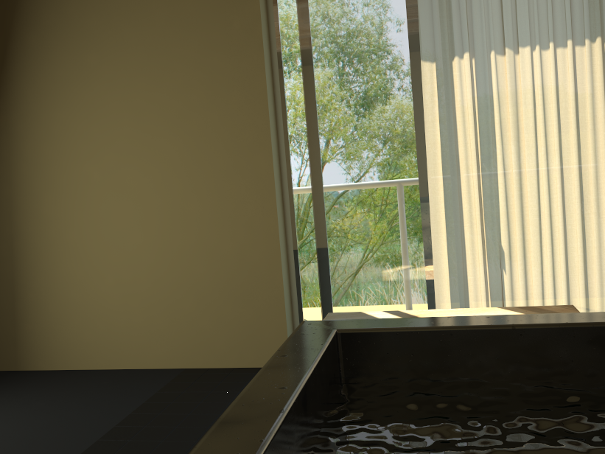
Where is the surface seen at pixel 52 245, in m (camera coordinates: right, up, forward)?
(-1.54, -0.12, 3.98)

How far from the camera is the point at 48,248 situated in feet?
13.1

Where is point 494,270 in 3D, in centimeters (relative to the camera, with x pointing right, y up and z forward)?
(99, -22, 343)

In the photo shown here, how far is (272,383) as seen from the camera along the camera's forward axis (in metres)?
1.06

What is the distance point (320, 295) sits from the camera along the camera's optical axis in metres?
3.84

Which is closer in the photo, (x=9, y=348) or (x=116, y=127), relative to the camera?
(x=116, y=127)

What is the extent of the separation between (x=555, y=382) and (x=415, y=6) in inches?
108

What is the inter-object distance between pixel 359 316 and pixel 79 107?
2.11 metres

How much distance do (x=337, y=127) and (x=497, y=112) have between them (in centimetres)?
88

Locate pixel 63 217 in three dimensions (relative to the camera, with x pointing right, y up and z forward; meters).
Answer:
(-1.46, 0.06, 3.95)

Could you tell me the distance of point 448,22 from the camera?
335 centimetres

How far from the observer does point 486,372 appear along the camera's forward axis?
4.37ft

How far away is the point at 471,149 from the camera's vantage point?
340cm

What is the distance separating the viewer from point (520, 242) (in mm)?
3401

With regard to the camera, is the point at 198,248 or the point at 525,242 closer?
the point at 525,242

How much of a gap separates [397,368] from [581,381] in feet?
1.15

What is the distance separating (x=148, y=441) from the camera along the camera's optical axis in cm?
280

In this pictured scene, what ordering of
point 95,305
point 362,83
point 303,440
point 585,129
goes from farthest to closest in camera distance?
point 95,305
point 362,83
point 585,129
point 303,440

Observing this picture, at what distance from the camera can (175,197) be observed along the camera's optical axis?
3787 mm

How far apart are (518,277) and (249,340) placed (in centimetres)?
152

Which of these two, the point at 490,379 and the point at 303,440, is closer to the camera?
the point at 303,440

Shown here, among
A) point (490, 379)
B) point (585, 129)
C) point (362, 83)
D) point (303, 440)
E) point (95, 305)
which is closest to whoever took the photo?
point (303, 440)

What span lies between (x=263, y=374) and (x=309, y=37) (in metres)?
2.92
